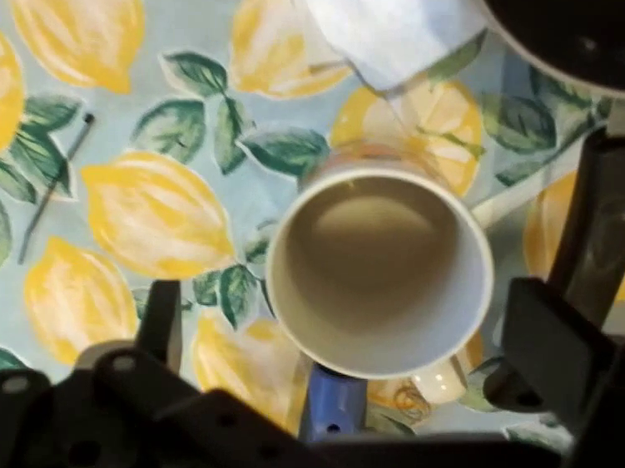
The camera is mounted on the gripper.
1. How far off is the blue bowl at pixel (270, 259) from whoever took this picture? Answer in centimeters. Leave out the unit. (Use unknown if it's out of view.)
unknown
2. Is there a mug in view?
yes
